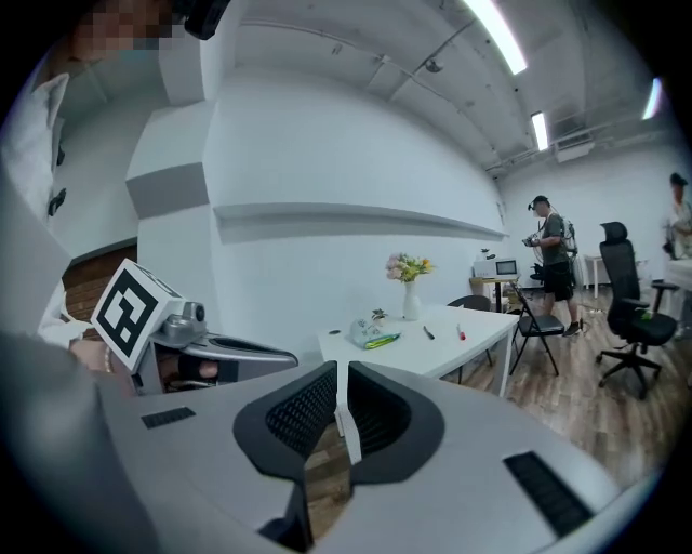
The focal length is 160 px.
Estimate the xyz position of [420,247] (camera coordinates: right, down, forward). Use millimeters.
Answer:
(716, -317, 1422)

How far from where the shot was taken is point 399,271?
0.70m

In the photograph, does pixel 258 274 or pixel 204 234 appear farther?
pixel 258 274

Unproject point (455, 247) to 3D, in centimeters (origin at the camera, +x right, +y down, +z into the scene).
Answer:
(135.9, -41.2, 172.6)

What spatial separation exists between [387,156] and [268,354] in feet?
5.13

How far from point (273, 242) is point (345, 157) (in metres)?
0.76

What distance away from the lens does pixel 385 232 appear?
1.25m

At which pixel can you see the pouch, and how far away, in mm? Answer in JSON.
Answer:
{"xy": [374, 331], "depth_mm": 618}

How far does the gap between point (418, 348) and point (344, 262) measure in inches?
28.67

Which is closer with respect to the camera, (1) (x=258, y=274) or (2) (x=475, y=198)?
(1) (x=258, y=274)

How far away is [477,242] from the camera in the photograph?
6.722 ft

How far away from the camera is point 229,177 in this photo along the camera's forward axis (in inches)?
25.89

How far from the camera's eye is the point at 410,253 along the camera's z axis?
4.446 ft

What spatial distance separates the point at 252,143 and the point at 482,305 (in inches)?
81.91

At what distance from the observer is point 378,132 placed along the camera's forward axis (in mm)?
1140

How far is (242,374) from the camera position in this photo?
0.369 feet

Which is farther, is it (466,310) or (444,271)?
(444,271)

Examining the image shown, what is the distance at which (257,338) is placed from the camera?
0.83 meters
